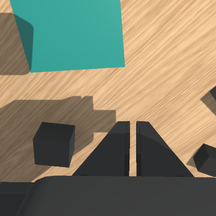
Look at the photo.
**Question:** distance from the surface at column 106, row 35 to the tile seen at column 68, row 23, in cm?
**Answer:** I get 3.5 centimeters.

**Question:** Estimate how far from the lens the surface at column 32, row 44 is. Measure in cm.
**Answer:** Maybe 23.5 centimeters.

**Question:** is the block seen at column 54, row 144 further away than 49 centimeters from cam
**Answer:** nope

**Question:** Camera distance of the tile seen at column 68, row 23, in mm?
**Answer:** I'd estimate 223 millimeters.

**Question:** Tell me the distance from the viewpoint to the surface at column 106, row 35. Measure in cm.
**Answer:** About 22.5 centimeters from the camera.

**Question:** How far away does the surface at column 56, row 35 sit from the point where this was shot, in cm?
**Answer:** Its depth is about 22.9 centimeters.

